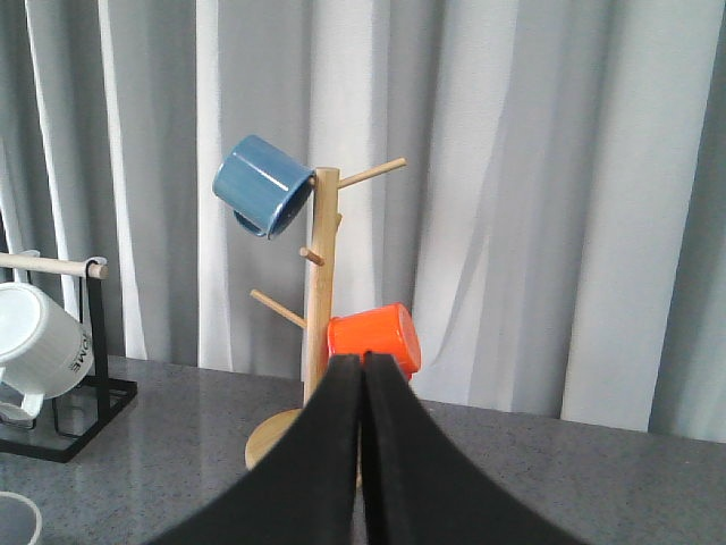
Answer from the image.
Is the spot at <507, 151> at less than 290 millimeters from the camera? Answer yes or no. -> No
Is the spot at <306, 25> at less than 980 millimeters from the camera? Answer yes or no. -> Yes
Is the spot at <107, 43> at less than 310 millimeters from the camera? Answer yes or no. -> No
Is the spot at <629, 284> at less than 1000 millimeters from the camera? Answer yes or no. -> Yes
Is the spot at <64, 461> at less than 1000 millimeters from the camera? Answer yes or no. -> Yes
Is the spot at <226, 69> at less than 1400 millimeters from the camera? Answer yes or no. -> Yes
